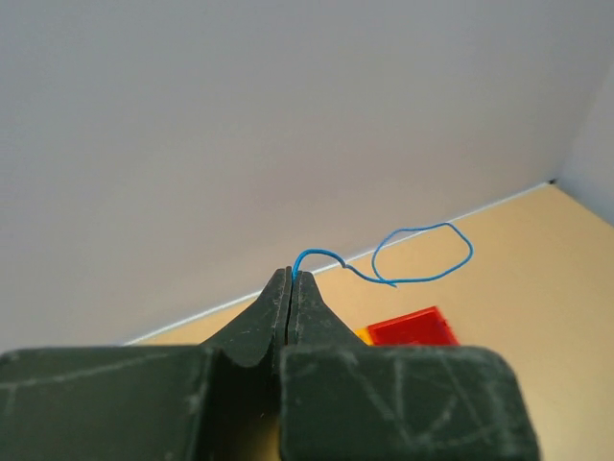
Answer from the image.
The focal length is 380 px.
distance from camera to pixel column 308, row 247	0.73 m.
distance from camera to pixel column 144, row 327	0.71 m.
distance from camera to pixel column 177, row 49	0.41 m.
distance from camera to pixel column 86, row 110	0.42 m.
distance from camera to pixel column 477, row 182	0.78 m.
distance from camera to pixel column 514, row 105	0.67 m.
